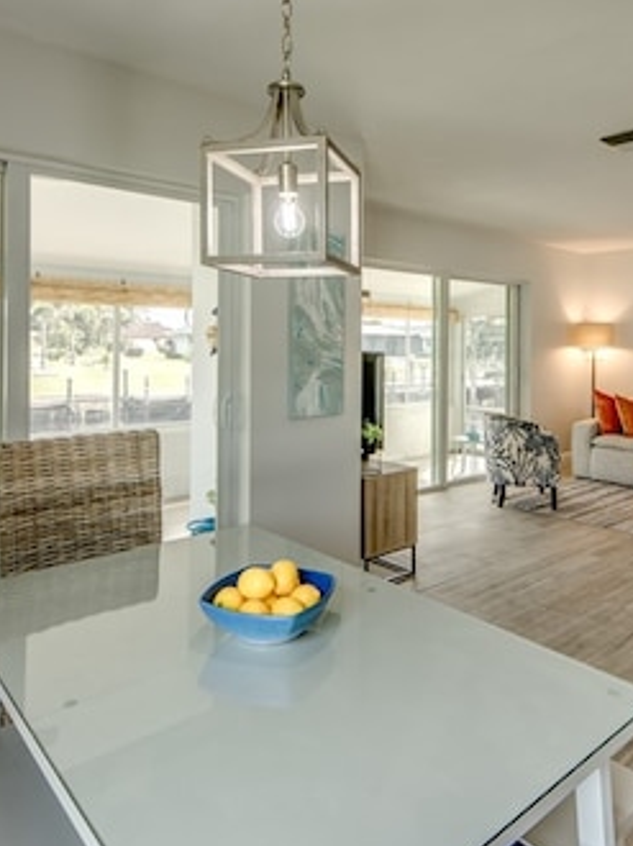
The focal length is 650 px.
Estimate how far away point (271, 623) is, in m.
1.335
